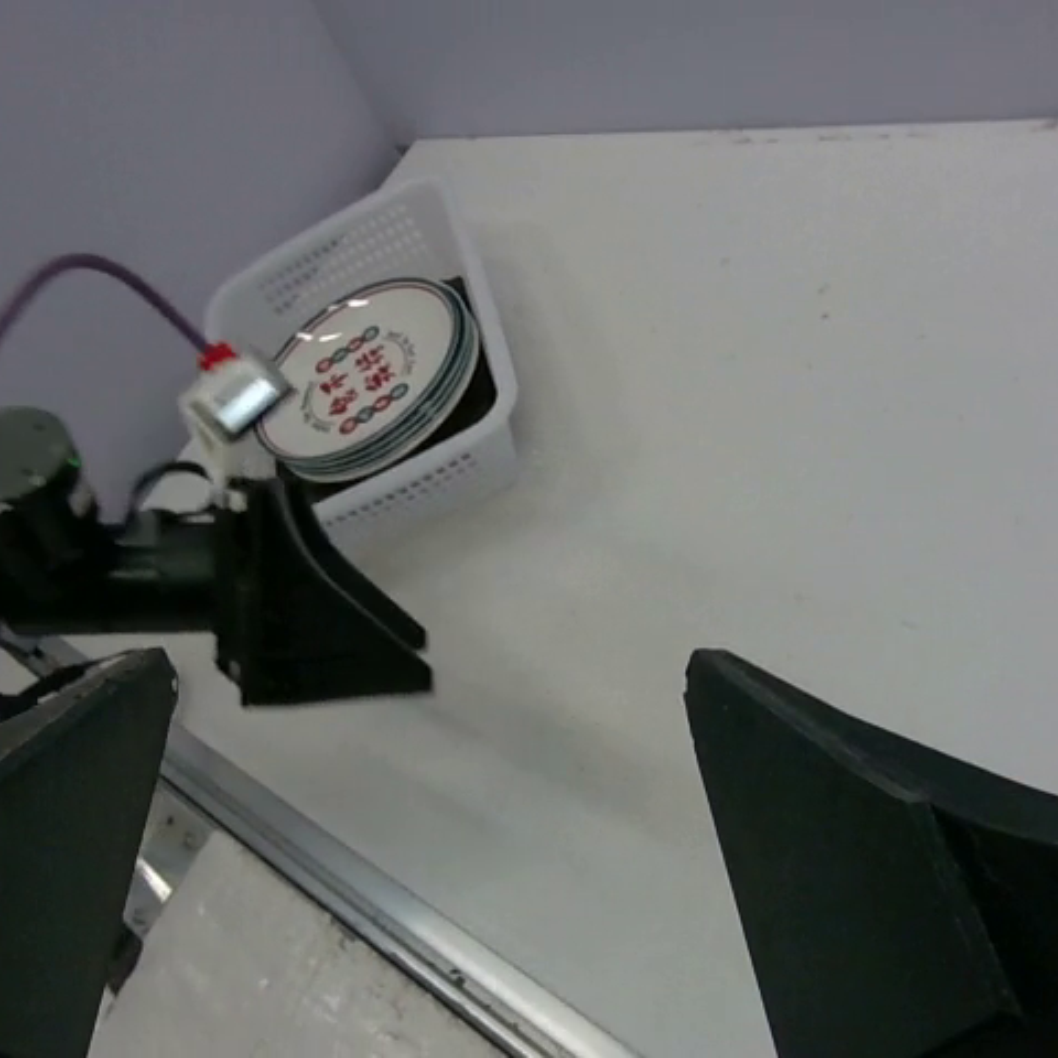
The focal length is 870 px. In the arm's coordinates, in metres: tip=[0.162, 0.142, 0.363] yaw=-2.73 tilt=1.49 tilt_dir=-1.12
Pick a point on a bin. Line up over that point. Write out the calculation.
Bin: pixel (459, 441)
Spot straight below the gripper: (775, 987)
Gap right in the picture ≈ -0.114 m
Gap up in the picture ≈ 0.328 m
Picture right, in the arm's axes = (cos(yaw), sin(yaw)) = (cos(-2.73), sin(-2.73)) = (-0.916, -0.400)
Picture up, in the arm's axes = (-sin(yaw), cos(yaw)) = (0.400, -0.916)
Move = gap right · picture right + gap up · picture up = -0.114 · (-0.916, -0.400) + 0.328 · (0.400, -0.916) = (0.236, -0.255) m
Goal = tip + move = (0.162, 0.142) + (0.236, -0.255) = (0.398, -0.113) m
Length of the move = √(0.236² + (-0.255)²) = 0.347 m
Lined up to begin with (within 0.02 m)? 0.347 ≥ 0.02, so no
